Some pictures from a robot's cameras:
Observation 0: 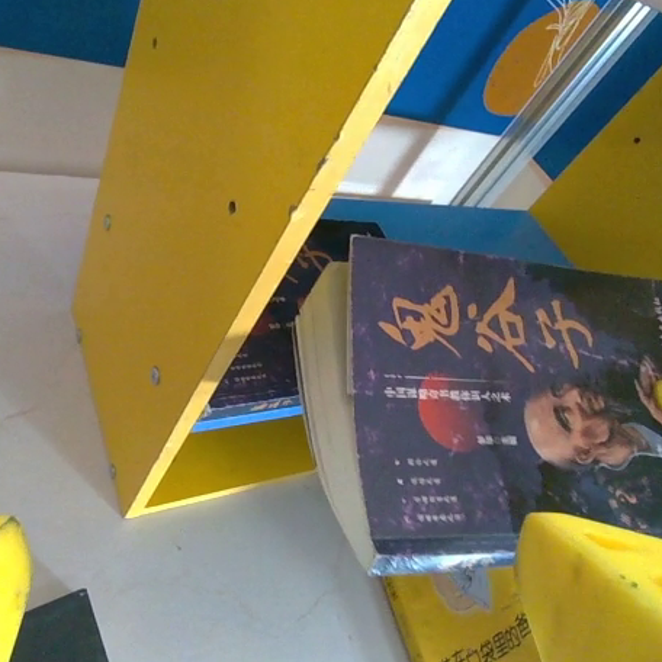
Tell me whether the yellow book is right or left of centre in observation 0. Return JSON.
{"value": "right"}
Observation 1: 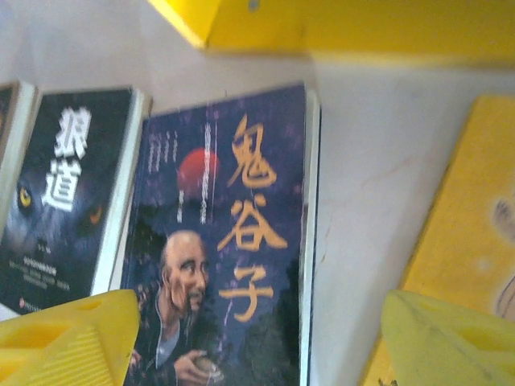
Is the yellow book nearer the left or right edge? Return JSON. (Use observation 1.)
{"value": "right"}
